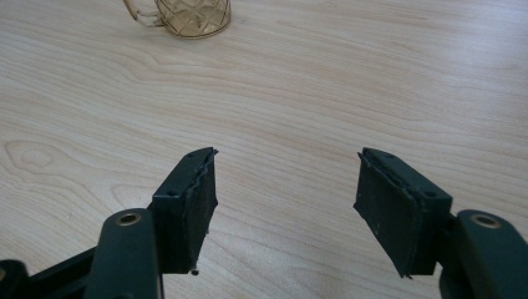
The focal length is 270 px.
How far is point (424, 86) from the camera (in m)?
0.211
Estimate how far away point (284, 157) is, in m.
0.175
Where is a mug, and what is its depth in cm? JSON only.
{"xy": [193, 19], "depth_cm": 25.9}
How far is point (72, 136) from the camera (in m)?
0.193
